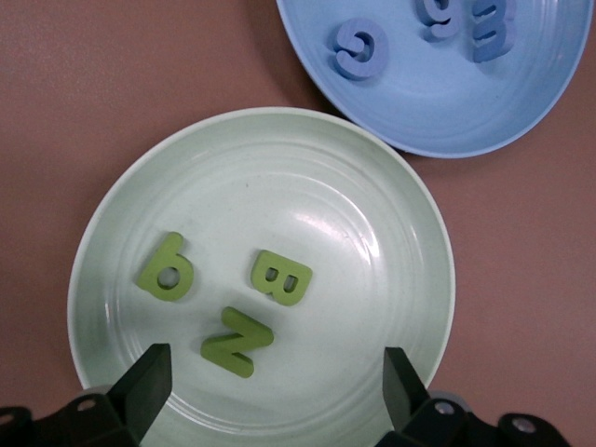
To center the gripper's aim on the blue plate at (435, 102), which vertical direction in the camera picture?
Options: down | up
up
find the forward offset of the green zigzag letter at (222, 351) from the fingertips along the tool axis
3 centimetres
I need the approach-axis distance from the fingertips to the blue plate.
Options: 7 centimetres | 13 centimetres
7 centimetres
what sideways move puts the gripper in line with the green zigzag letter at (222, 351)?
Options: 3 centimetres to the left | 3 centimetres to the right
3 centimetres to the left
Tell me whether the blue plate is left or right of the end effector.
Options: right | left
right
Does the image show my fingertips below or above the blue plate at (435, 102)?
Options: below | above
below
